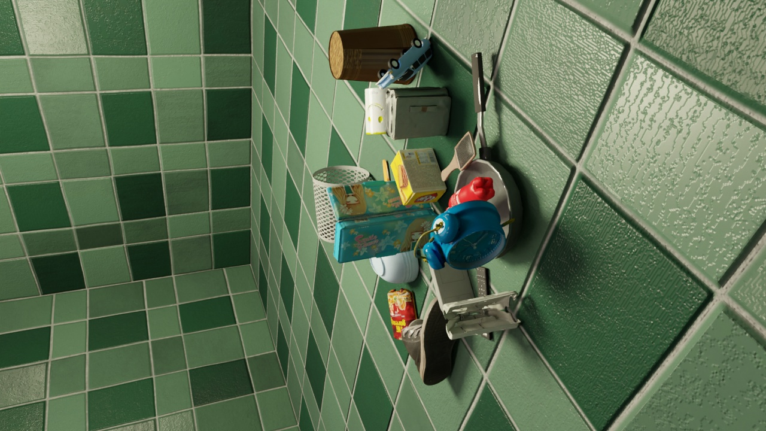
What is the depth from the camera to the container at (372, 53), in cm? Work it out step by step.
Edge pixels: (328, 46), (417, 37)
True size across the view ≈ 19.6 cm
Size in pixels = sqrt((417 - 328)^2 + (46 - 37)^2) = 89 px
Focal length ≈ 550 px
Distance = focal length * true size / size in pixels = 550 * 19.6 / 89 = 121.1 cm
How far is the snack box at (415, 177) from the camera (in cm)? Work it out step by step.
Edge pixels: (408, 149), (426, 203)
True size across the view ≈ 12.0 cm
Size in pixels = sqrt((426 - 408)^2 + (203 - 149)^2) = 57 px
Distance = focal length * true size / size in pixels = 550 * 12.0 / 57 = 115.8 cm
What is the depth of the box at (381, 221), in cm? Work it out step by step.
Edge pixels: (334, 214), (437, 214)
True size across the view ≈ 22.0 cm
Size in pixels = 437 - 334 = 103 px
Distance = focal length * true size / size in pixels = 550 * 22.0 / 103 = 117.5 cm
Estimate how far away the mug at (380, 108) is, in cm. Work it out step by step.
Edge pixels: (378, 87), (378, 134)
True size across the view ≈ 11.1 cm
Size in pixels = 134 - 87 = 47 px
Distance = focal length * true size / size in pixels = 550 * 11.1 / 47 = 129.9 cm
